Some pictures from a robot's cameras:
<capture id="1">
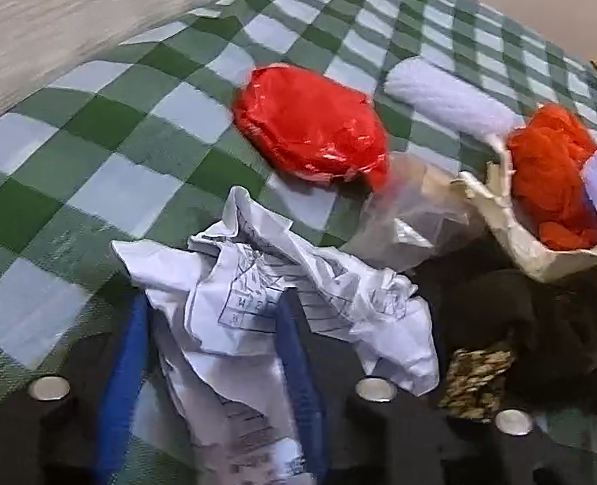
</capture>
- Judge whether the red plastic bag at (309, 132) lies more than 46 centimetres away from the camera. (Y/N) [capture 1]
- N
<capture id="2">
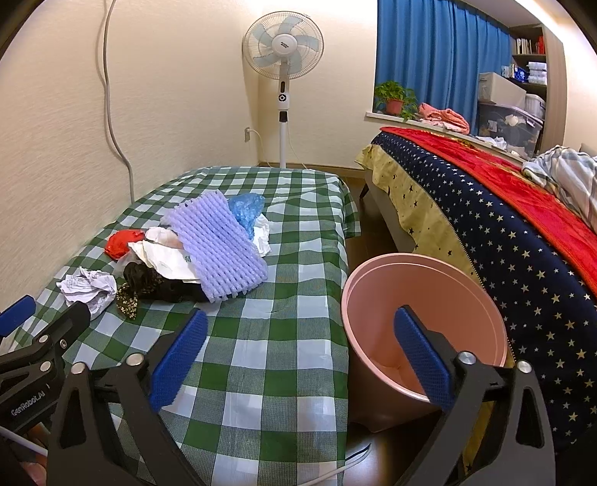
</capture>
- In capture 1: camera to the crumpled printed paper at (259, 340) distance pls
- about 12.0 centimetres
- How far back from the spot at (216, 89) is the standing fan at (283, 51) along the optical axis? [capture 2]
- about 14.9 centimetres
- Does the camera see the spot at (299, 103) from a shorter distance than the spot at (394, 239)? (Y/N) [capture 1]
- N
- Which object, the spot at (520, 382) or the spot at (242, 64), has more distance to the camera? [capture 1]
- the spot at (242, 64)
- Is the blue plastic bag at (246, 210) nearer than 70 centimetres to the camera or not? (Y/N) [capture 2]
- Y
